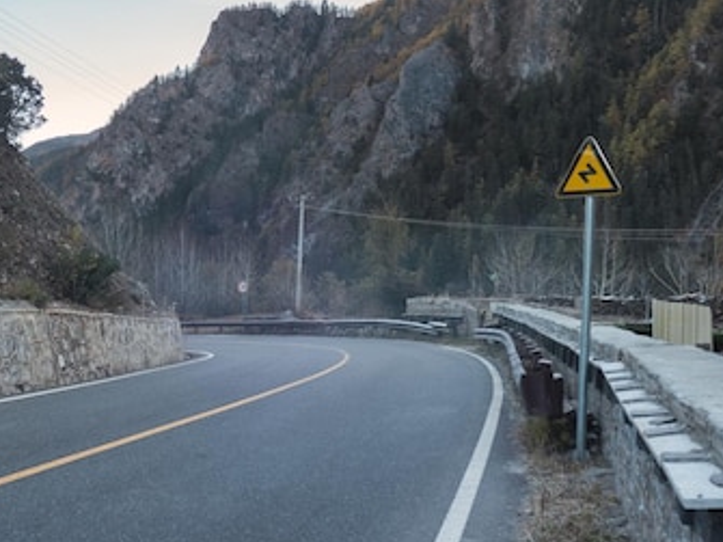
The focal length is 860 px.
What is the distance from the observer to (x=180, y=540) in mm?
4768

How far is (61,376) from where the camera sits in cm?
1268

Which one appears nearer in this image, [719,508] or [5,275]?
[719,508]

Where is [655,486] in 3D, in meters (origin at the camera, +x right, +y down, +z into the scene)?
(1.39, 1.04, 4.36)

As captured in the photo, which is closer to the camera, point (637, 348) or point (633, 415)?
point (633, 415)

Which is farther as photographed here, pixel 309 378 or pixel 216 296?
pixel 216 296

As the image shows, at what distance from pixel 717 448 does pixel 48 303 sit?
52.1 ft

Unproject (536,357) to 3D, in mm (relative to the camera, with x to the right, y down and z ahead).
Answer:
(2228, 1124, 11598)

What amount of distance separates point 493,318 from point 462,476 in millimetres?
25533

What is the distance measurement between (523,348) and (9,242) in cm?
1182

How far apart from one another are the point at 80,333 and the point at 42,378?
5.51 feet

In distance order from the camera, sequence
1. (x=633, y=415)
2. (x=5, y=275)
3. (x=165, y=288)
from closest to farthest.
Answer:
(x=633, y=415) < (x=5, y=275) < (x=165, y=288)

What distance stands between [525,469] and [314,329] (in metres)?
32.0

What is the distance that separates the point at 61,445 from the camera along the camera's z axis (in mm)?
7278

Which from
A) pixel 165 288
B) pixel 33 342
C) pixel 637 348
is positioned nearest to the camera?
pixel 637 348

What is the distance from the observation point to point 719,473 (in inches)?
124

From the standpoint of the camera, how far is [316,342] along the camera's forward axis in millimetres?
30425

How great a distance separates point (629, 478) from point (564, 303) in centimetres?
3794

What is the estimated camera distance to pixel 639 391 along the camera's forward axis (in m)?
5.87

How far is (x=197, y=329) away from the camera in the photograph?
43.9 metres

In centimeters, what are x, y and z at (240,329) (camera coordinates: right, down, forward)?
(-619, 297, 4339)

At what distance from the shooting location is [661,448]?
3777mm

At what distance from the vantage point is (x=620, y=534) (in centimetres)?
555
